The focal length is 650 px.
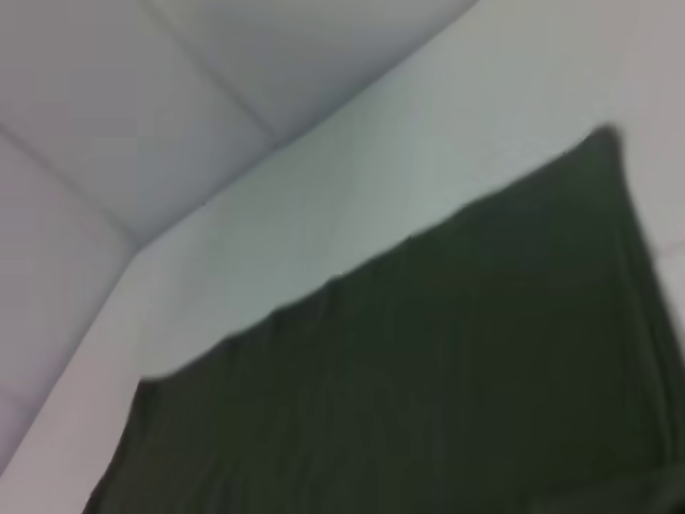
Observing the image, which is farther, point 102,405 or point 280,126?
point 280,126

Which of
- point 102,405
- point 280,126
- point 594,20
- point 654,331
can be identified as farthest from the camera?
point 280,126

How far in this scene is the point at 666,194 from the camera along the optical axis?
1.176 ft

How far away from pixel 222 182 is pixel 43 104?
303mm

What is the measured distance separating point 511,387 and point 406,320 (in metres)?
0.120

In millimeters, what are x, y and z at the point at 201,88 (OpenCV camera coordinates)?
(-219, -253, 969)

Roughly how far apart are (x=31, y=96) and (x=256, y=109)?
0.371 meters

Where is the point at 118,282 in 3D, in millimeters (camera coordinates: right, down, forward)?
(-407, 42, 1150)

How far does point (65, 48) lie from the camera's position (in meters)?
0.967

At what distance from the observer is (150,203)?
1.147 meters

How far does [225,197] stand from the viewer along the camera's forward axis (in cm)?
104.7

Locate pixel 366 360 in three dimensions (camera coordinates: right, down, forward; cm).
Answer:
(1.2, 7.0, 44.5)

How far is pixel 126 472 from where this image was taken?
23.18 inches

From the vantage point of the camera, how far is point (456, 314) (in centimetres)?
41.0

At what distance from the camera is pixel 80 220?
115.0 cm

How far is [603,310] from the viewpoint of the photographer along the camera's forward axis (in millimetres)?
330

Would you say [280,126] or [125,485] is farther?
[280,126]

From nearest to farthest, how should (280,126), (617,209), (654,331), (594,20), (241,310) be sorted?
(654,331) → (617,209) → (594,20) → (241,310) → (280,126)

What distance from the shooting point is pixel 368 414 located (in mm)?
403

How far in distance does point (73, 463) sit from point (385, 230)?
43.7cm

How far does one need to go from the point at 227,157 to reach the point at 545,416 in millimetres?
828

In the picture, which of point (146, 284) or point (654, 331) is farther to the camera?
point (146, 284)

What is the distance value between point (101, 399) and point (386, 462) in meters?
0.536
